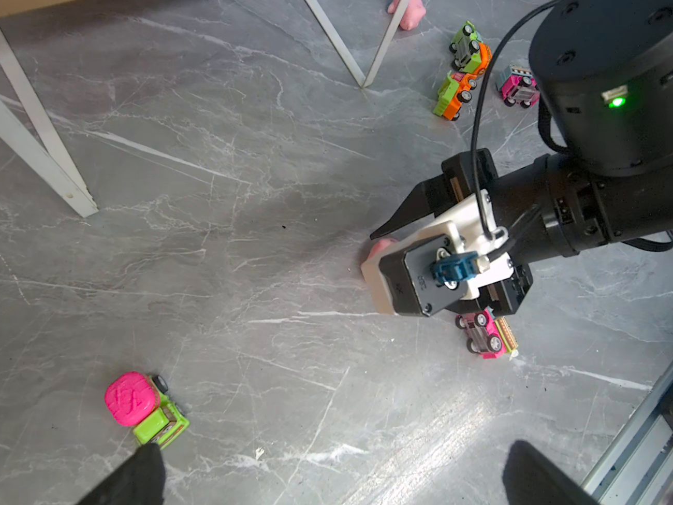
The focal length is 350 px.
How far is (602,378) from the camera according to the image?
1.166ft

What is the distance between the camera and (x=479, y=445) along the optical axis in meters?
0.302

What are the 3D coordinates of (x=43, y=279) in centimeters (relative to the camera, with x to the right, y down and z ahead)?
(-21.2, 1.9, 25.1)

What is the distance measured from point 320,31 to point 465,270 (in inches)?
12.49

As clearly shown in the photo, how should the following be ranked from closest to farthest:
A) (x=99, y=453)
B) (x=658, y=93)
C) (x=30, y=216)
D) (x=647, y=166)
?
(x=658, y=93)
(x=647, y=166)
(x=99, y=453)
(x=30, y=216)

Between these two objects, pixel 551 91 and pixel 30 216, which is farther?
pixel 30 216

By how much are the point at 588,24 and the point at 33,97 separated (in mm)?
374

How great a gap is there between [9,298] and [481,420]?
381 mm

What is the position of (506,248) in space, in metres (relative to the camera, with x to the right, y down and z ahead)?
(0.098, -0.002, 0.201)

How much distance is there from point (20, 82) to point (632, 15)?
39.7 centimetres

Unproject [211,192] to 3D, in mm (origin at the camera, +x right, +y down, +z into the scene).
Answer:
(-107, -48, 302)

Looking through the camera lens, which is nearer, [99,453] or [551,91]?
[551,91]

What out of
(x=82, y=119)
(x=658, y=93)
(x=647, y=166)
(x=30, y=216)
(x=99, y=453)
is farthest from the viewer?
(x=82, y=119)

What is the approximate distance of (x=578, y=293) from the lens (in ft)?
1.240

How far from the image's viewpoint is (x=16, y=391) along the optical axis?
0.752 feet

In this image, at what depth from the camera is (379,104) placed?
14.86 inches

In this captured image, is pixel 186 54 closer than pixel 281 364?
No

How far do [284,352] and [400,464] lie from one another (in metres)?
0.128

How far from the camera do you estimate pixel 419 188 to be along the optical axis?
0.789ft

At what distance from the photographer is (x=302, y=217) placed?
31.7cm

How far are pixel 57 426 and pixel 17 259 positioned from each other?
11.4 centimetres

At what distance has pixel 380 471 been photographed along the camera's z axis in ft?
0.900

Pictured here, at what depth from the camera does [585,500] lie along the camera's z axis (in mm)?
69
